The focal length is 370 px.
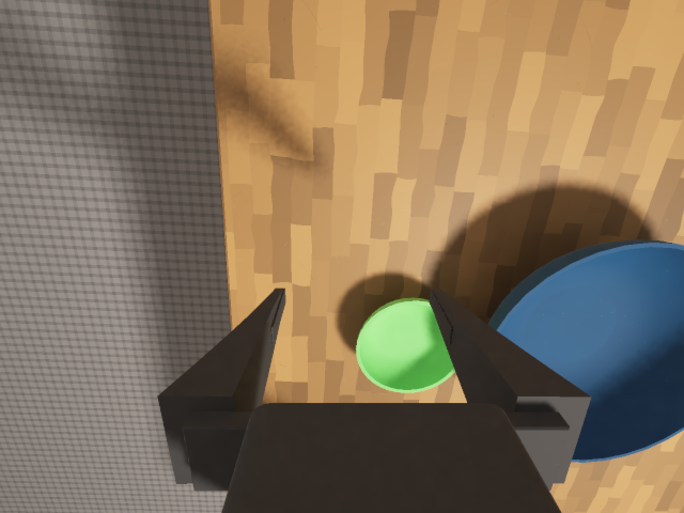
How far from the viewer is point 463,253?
11.33 inches

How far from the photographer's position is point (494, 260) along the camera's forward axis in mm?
290

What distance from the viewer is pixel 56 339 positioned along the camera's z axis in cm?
107.5

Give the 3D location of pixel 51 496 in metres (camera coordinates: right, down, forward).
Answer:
(-1.049, 0.868, 1.321)

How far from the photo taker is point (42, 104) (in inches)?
33.06

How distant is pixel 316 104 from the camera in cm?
24.6

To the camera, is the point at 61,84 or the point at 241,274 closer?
the point at 241,274

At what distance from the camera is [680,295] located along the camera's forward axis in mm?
279

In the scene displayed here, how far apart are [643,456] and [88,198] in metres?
1.152

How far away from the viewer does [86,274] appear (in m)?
0.999

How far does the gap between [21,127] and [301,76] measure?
0.971 meters

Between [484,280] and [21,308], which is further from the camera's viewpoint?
[21,308]

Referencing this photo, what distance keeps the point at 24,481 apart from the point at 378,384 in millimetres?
1669

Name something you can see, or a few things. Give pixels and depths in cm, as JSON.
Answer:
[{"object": "bowl", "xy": [403, 347], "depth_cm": 31.5}]

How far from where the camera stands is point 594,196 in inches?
10.71

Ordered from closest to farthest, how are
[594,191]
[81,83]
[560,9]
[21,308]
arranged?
[560,9] < [594,191] < [81,83] < [21,308]

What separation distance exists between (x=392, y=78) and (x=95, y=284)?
106.9 centimetres

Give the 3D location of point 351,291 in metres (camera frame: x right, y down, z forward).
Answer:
(0.007, 0.028, 0.298)
